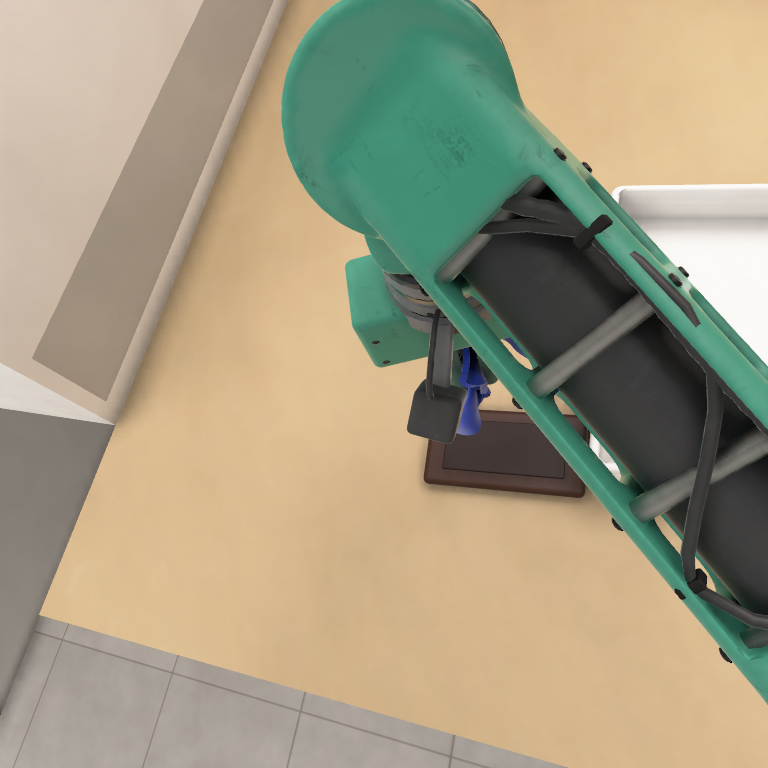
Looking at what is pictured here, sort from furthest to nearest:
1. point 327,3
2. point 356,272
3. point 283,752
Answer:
1. point 283,752
2. point 327,3
3. point 356,272

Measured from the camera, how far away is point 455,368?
1.311 feet

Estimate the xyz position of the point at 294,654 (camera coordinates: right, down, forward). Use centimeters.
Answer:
(-8.8, 26.6, 58.6)

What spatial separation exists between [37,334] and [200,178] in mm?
353

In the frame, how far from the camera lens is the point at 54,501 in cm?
163.3

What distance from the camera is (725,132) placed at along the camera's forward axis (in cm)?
70.8

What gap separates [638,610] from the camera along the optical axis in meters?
0.53

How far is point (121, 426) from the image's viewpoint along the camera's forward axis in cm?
75.5

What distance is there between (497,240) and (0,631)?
1791mm

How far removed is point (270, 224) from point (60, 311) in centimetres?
30.0

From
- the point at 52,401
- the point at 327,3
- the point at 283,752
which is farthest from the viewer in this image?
the point at 283,752

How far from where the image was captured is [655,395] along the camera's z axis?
0.19m

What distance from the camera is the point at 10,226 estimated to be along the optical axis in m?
0.60

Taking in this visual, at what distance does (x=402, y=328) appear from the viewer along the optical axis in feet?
1.06

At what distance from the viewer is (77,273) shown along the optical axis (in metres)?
0.68

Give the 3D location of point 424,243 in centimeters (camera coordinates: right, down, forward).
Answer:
(1.4, -4.8, 20.4)

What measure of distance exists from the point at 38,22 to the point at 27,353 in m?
0.34

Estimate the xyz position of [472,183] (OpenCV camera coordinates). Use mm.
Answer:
(28, -64, 192)

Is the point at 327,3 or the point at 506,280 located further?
the point at 327,3

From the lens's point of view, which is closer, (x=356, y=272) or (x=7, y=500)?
(x=356, y=272)

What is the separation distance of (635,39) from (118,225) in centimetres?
72.1

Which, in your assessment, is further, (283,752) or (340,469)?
(283,752)

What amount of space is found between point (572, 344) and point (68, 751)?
176.2 centimetres
